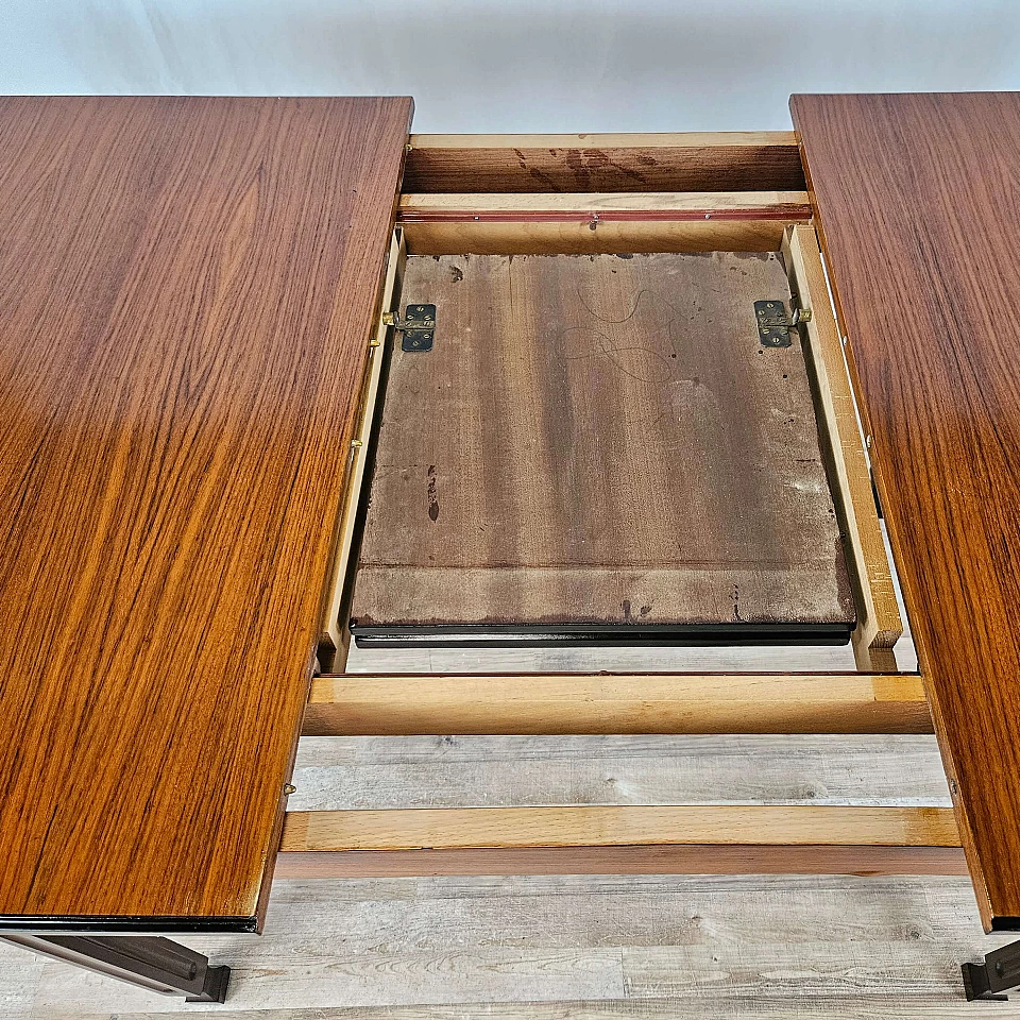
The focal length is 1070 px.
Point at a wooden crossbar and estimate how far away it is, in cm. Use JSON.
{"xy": [613, 706], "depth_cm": 83.7}
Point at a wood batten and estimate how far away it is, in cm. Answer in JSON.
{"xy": [622, 844], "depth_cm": 79.8}
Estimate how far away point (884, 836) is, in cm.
78.4
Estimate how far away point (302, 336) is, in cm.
95.4
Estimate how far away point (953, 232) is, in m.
1.04
